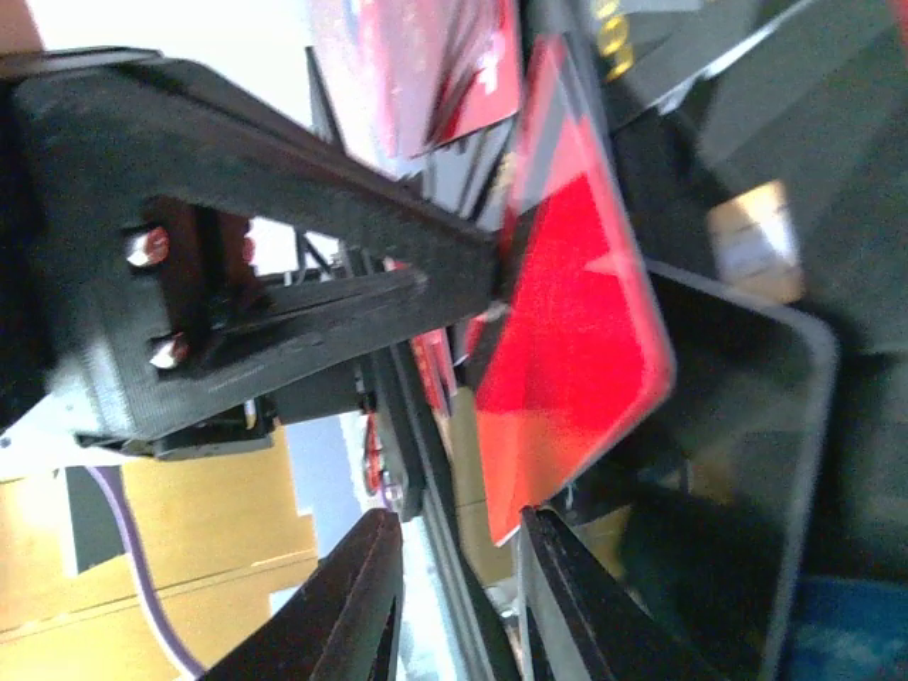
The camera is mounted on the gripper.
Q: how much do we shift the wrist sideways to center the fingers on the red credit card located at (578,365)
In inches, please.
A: right 0.6 inches
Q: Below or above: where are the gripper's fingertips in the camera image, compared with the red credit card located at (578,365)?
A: below
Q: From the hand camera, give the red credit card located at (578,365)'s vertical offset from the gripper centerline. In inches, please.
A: up 1.4 inches
